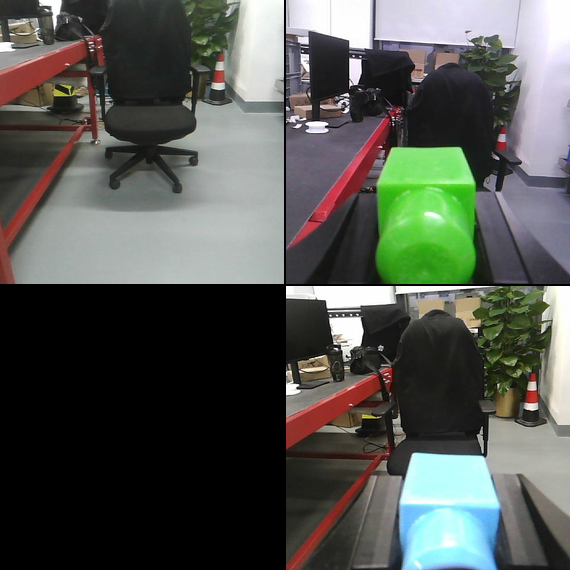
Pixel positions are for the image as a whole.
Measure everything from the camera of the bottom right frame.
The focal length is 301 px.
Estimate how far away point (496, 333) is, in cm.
260.4
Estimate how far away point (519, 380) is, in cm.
280.0
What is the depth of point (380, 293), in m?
3.134
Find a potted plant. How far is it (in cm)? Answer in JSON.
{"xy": [512, 335], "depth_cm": 270.7}
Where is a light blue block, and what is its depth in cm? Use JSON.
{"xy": [450, 488], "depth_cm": 8.9}
